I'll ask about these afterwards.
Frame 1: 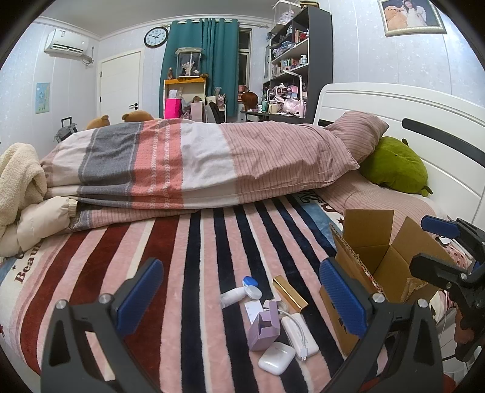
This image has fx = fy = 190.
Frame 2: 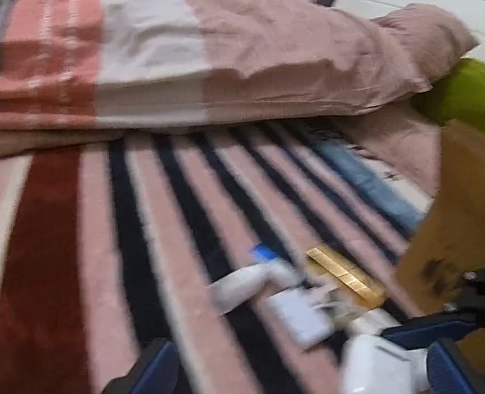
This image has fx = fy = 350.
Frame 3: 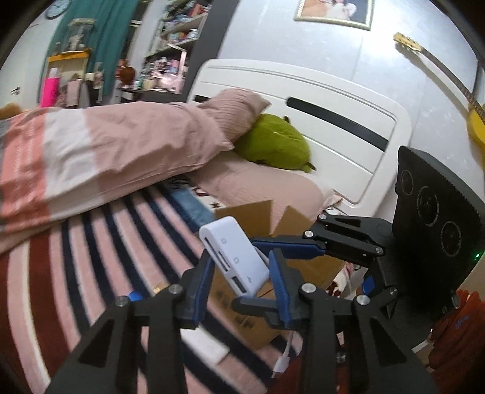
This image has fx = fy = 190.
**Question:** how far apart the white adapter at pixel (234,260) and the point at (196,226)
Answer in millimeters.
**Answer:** Straight line: 390 millimetres.

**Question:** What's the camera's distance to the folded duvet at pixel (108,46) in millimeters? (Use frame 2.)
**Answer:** 445 millimetres.

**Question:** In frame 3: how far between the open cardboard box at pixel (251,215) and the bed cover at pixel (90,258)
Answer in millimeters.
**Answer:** It's about 351 millimetres.

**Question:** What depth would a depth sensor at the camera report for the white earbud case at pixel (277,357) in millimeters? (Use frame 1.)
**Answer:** 196 millimetres from the camera.

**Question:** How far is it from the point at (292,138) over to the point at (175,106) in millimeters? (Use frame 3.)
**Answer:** That's roughly 468 millimetres.

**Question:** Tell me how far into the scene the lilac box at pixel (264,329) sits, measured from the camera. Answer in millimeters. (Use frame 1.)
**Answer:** About 178 millimetres.

